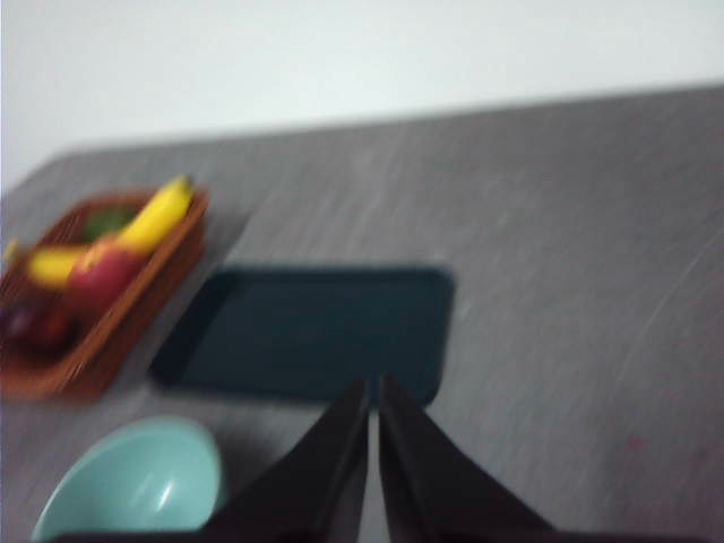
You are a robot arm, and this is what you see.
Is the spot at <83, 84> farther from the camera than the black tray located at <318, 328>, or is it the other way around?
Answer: spot at <83, 84>
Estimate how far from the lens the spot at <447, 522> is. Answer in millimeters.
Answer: 67
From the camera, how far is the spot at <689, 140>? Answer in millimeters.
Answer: 566
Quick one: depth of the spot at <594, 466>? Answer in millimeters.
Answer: 331
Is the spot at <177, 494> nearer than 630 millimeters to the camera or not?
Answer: Yep
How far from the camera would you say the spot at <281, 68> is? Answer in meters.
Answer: 0.757
